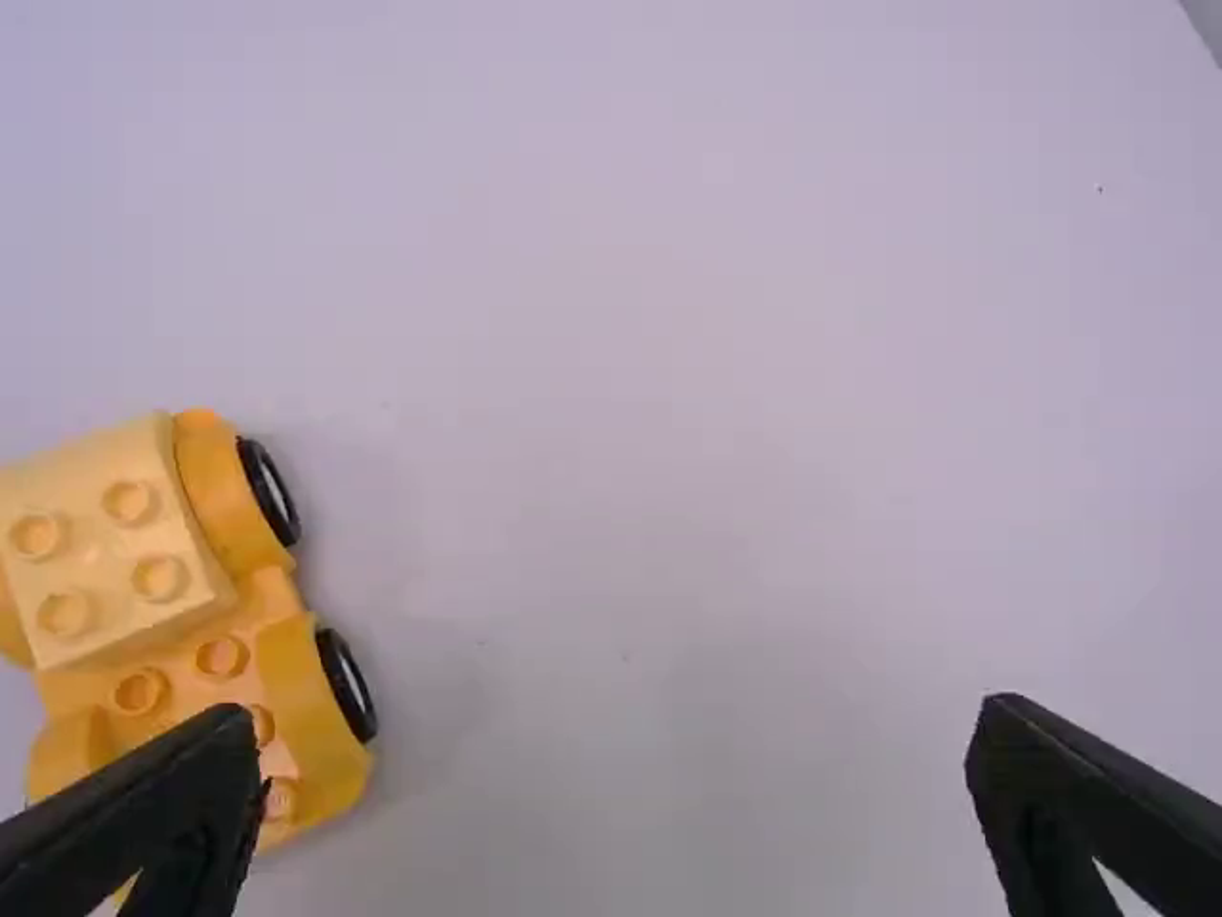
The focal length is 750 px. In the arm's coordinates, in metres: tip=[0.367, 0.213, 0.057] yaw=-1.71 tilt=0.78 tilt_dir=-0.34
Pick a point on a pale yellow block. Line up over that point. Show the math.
Pale yellow block: pixel (115, 545)
Spot straight below the gripper: (549, 724)
Gap right in the picture ≈ -0.088 m
Gap up in the picture ≈ 0.034 m
Picture right, in the arm's axes = (cos(yaw), sin(yaw)) = (cos(-1.71), sin(-1.71)) = (-0.139, -0.990)
Picture up, in the arm's axes = (-sin(yaw), cos(yaw)) = (0.990, -0.139)
Move = gap right × picture right + gap up × picture up = -0.088 × (-0.139, -0.990) + 0.034 × (0.990, -0.139) = (0.046, 0.082) m
Target = tip + move = (0.367, 0.213) + (0.046, 0.082) = (0.413, 0.295) m
Distance to move = √(0.046² + 0.082²) = 0.094 m
Lined up already (within 0.02 m)? 0.094 ≥ 0.02, so no
